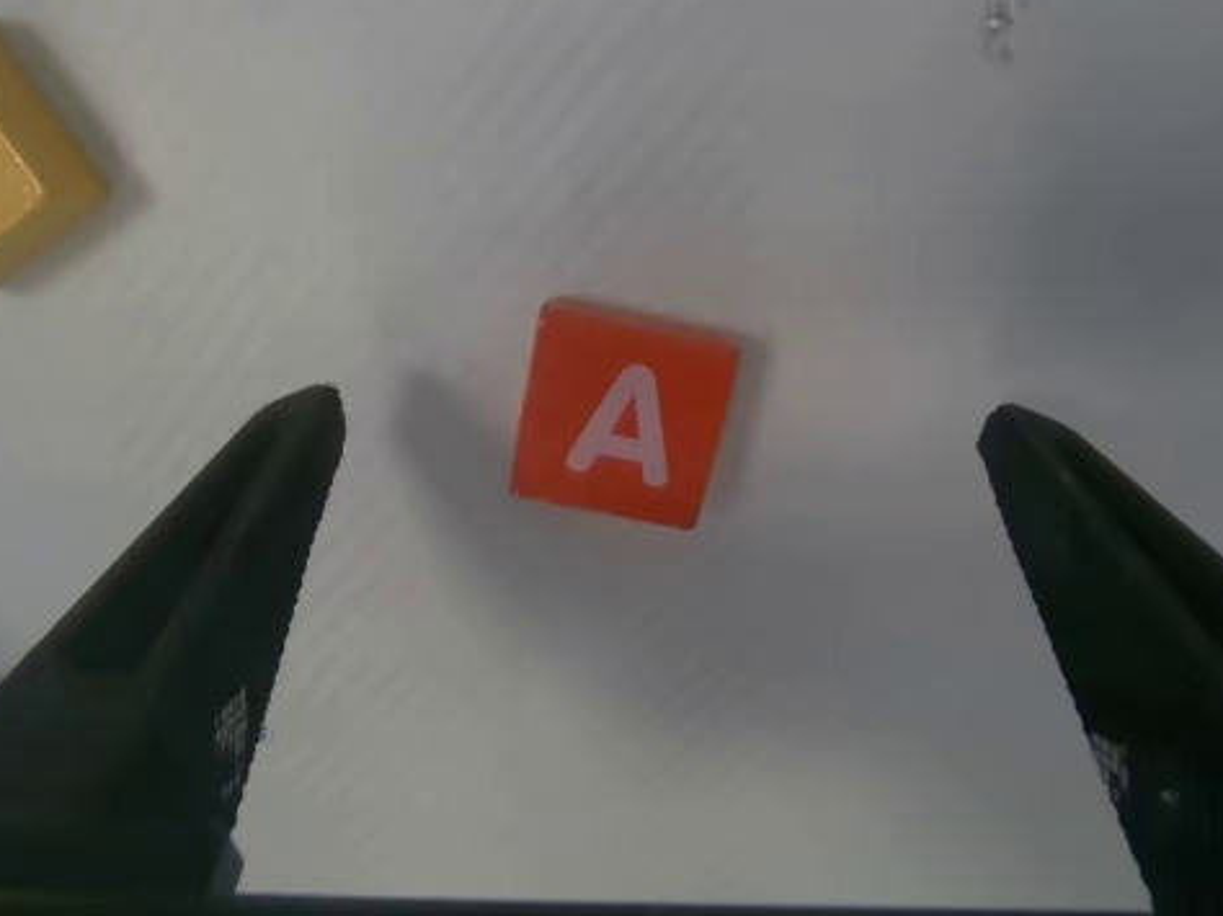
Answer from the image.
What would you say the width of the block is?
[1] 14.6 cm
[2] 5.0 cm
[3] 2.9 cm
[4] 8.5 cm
3
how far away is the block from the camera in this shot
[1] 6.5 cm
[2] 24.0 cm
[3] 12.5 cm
3
